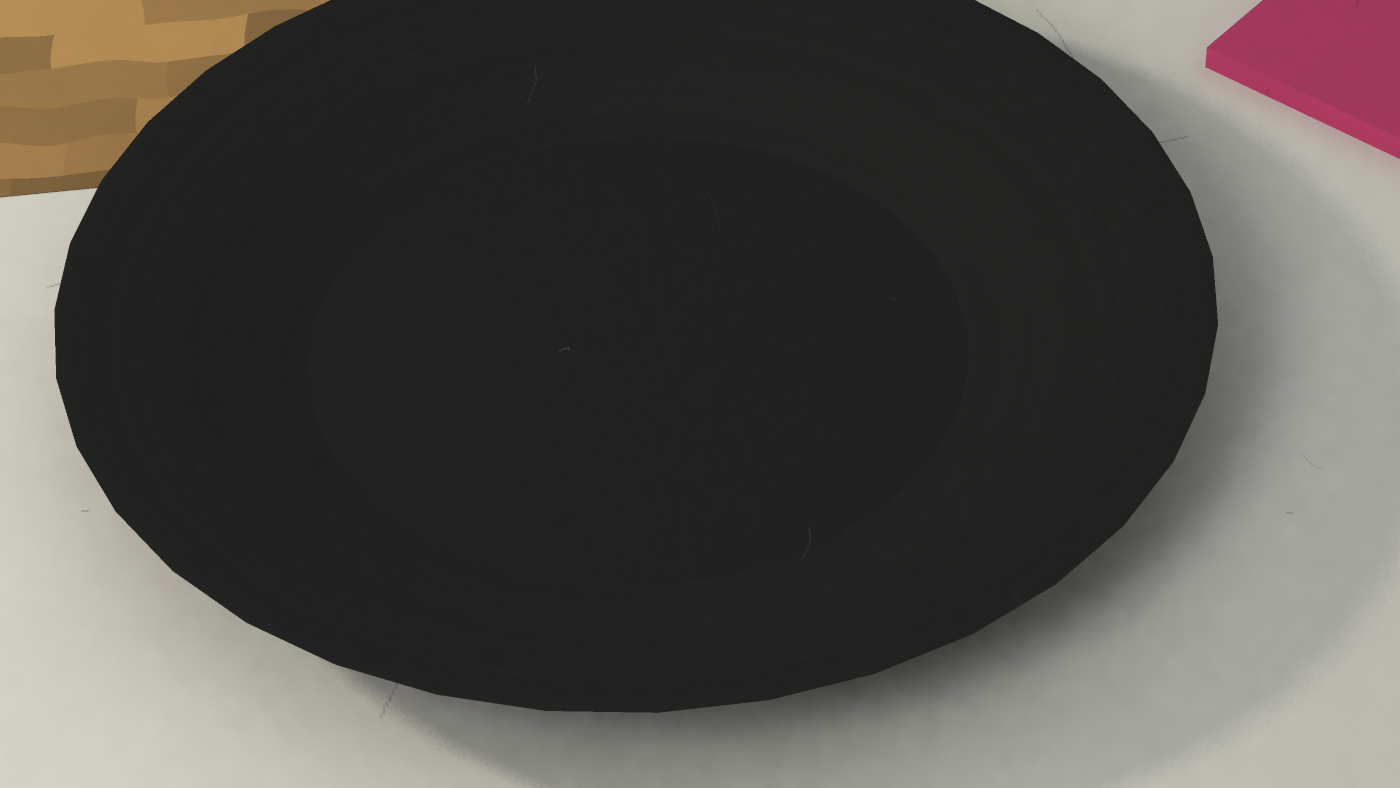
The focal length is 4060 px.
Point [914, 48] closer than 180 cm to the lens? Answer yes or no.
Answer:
Yes.
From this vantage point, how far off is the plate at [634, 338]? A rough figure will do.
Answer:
The plate at [634, 338] is at a depth of 96 cm.
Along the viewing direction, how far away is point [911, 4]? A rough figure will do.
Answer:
The estimated depth of point [911, 4] from the camera is 102 cm.
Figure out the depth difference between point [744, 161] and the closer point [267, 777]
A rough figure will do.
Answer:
Point [744, 161] is farther from the camera than point [267, 777] by 14 cm.
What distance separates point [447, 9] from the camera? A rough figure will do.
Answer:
Point [447, 9] appears at a camera distance of 103 cm.
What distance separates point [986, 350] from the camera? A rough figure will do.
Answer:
The camera is separated from point [986, 350] by 95 cm.
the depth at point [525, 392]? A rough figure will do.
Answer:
From the lens, point [525, 392] is about 95 cm away.
